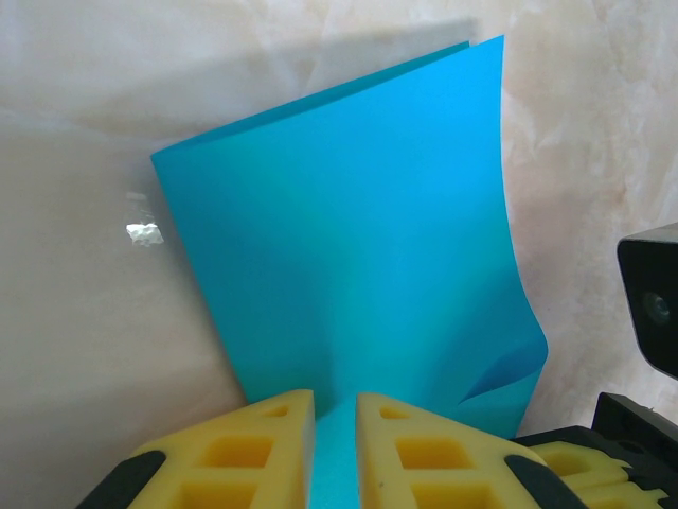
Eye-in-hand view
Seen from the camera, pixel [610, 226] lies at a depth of 18 cm.
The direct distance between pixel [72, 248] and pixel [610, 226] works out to 19 cm.
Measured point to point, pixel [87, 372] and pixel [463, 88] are 11 cm apart.
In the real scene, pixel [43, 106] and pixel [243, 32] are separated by 4 cm, point to point.
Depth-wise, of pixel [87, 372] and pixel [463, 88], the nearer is pixel [87, 372].
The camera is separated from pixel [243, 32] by 8 cm.
